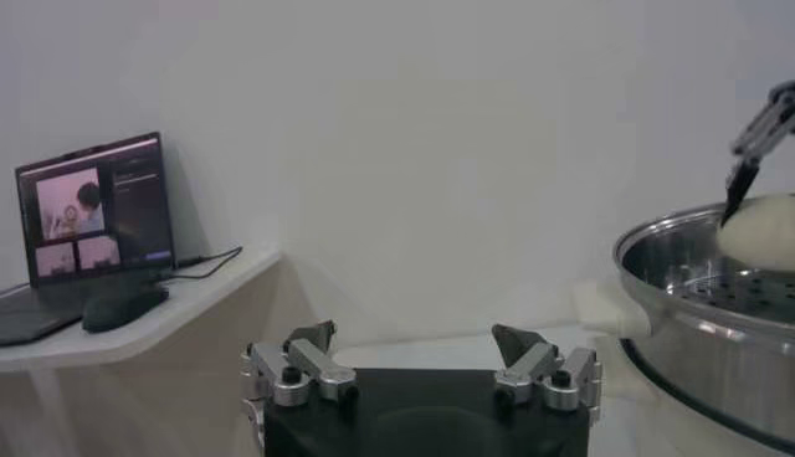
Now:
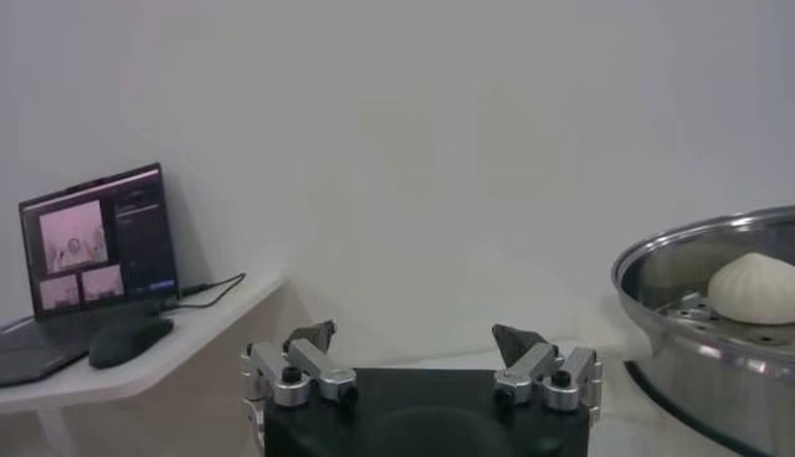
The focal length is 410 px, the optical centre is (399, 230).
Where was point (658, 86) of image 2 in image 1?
[670, 69]
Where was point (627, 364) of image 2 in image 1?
[624, 342]
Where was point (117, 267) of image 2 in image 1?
[113, 236]
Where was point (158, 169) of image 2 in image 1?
[157, 138]
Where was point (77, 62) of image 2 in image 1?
[75, 25]
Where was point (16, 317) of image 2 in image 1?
[13, 283]
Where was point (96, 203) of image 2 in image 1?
[93, 170]
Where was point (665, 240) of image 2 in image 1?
[669, 223]
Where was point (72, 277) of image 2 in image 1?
[68, 245]
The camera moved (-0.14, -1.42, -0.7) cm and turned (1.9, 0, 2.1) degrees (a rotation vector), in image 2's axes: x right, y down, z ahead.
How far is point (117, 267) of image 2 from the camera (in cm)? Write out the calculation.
Match in image 1: (113, 236)
Lens distortion: small
With the camera's turn undone = (113, 236) rotated by (-1.9, 0, -2.1) degrees = (113, 260)
Parallax in y = 260 − 267 = -7 px, too small to triangulate
Depth by eye ≈ 78.1 cm
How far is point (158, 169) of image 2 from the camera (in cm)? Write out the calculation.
Match in image 1: (157, 138)
Lens distortion: small
With the camera's turn undone = (157, 138) rotated by (-1.9, 0, -2.1) degrees = (156, 161)
Parallax in y = 161 − 169 = -8 px, too small to triangulate
Depth by eye ≈ 75.2 cm
